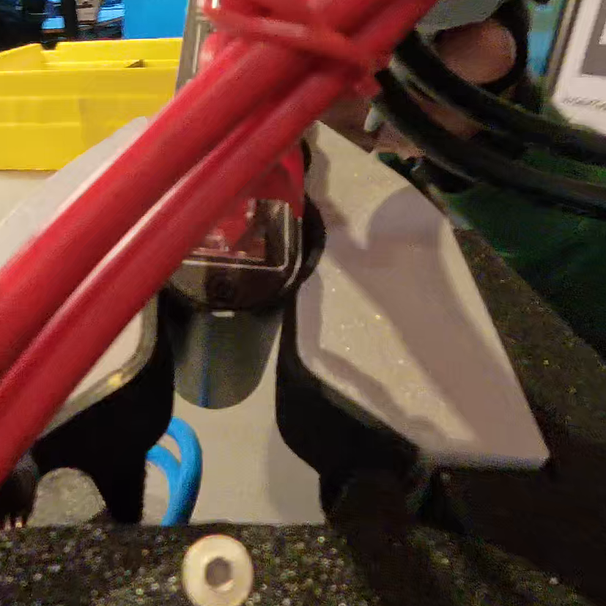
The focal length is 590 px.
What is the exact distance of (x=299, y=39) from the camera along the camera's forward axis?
0.167 feet

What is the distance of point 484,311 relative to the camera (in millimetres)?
86

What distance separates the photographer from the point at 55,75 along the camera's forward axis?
0.484 metres

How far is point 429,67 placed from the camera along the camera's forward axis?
107mm

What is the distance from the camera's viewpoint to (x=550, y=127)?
11.6 centimetres

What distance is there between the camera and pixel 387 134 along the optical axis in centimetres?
22.1
